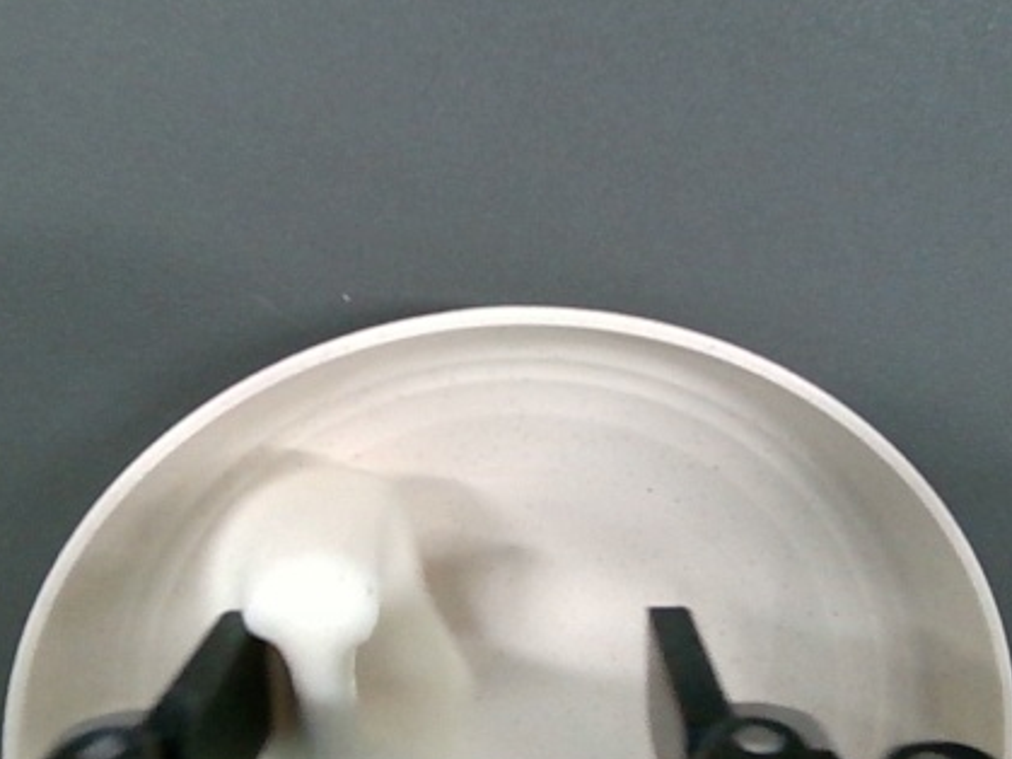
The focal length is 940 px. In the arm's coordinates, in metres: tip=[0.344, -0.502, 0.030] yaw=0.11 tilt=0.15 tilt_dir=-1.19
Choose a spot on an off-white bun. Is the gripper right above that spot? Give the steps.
Off-white bun: pixel (329, 629)
Spot straight below the gripper: (461, 609)
Error right in the image ≈ -0.018 m
Error up in the image ≈ 0.022 m (as if seen from straight overhead; perspective puts the point's pixel below the landing spot)
Image right, in the arm's axes = (cos(yaw), sin(yaw)) = (cos(0.11), sin(0.11)) = (0.994, 0.110)
Image up, in the arm's axes = (-sin(yaw), cos(yaw)) = (-0.110, 0.994)
Move = error right × image right + error up × image up = -0.018 × (0.994, 0.110) + 0.022 × (-0.110, 0.994) = (-0.020, 0.020) m
Goal = tip + move = (0.344, -0.502) + (-0.020, 0.020) = (0.324, -0.482) m
Distance to move = √((-0.020)² + 0.020²) = 0.028 m
Lined up (within 0.02 m)? 0.028 ≥ 0.02, so no
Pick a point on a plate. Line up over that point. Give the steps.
Plate: pixel (776, 474)
Spot straight below the gripper: (461, 609)
Error right in the image ≈ 0.062 m
Error up in the image ≈ 0.028 m
Image right, in the arm's axes = (cos(yaw), sin(yaw)) = (cos(0.11), sin(0.11)) = (0.994, 0.110)
Image up, in the arm's axes = (-sin(yaw), cos(yaw)) = (-0.110, 0.994)
Move = error right × image right + error up × image up = 0.062 × (0.994, 0.110) + 0.028 × (-0.110, 0.994) = (0.059, 0.035) m
Goal = tip + move = (0.344, -0.502) + (0.059, 0.035) = (0.403, -0.467) m
Distance to move = √(0.059² + 0.035²) = 0.069 m
Lined up already (within 0.02 m)? 0.069 ≥ 0.02, so no
